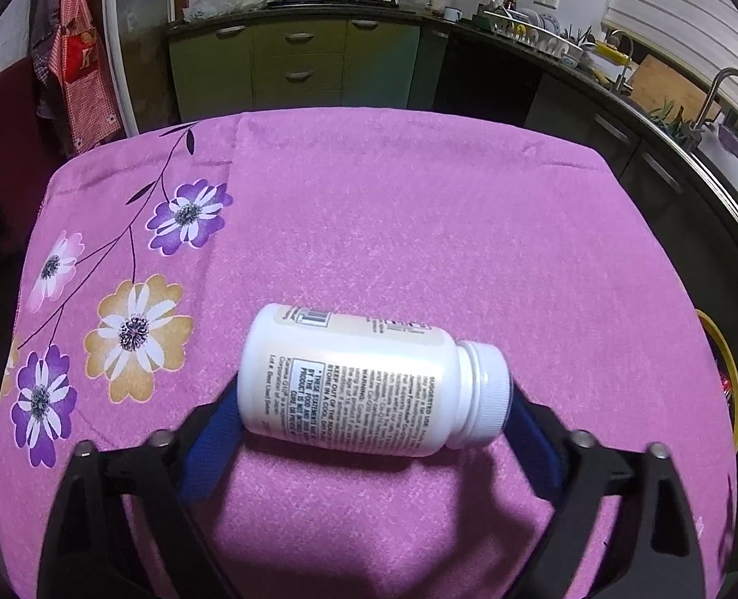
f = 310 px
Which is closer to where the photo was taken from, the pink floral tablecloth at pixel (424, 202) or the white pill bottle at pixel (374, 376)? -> The white pill bottle.
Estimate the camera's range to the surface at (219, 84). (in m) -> 1.115 metres.
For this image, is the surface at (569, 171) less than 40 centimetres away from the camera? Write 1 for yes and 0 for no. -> 1
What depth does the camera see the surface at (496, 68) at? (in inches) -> 32.9 inches.
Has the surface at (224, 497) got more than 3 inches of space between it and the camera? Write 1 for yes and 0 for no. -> 1
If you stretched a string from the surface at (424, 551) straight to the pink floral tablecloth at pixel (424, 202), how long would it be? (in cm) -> 19.2 centimetres.
